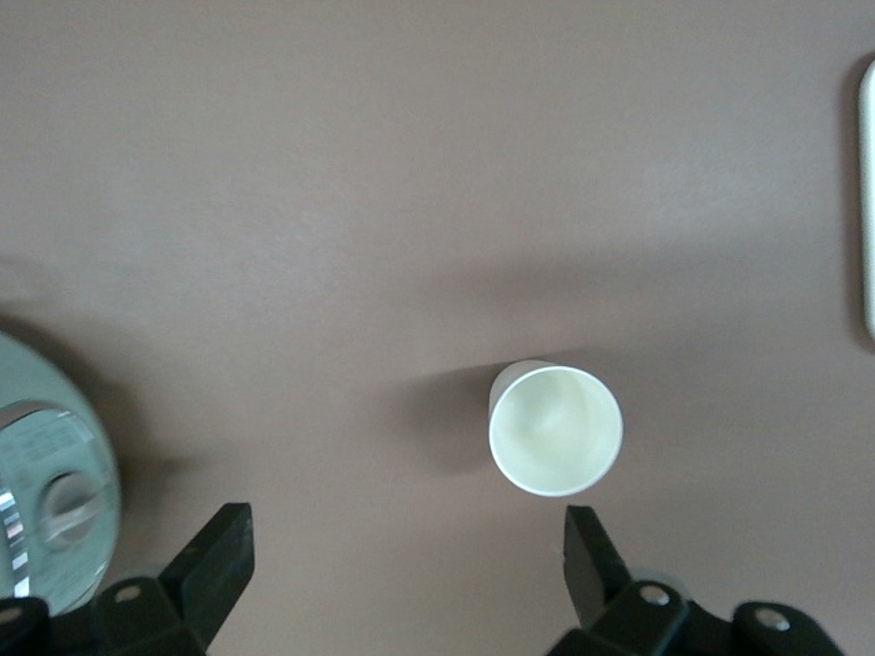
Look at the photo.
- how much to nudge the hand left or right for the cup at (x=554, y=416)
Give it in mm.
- 90 mm right
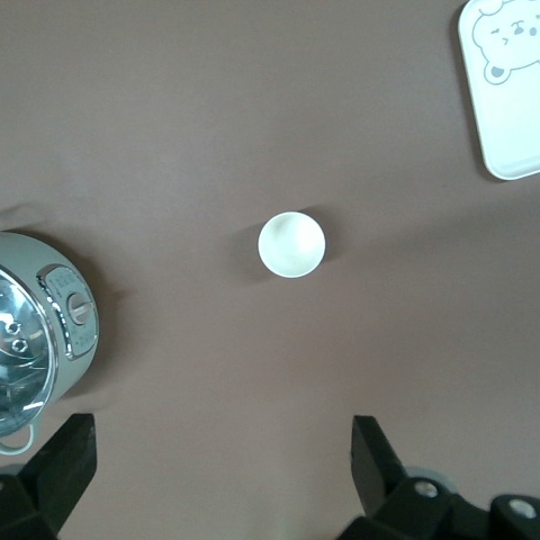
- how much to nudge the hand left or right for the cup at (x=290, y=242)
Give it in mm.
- 58 mm right
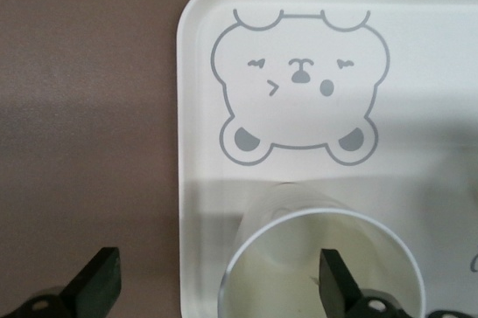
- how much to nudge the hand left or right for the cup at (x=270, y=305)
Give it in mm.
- 26 mm right
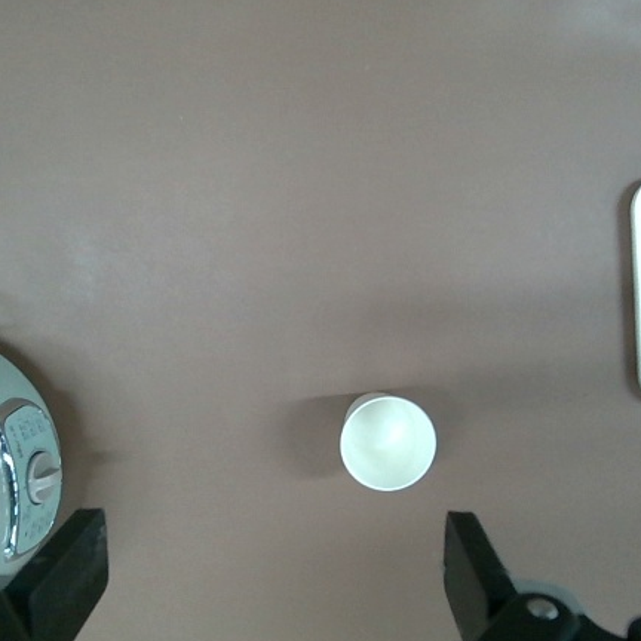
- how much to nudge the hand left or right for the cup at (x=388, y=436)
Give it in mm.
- 74 mm right
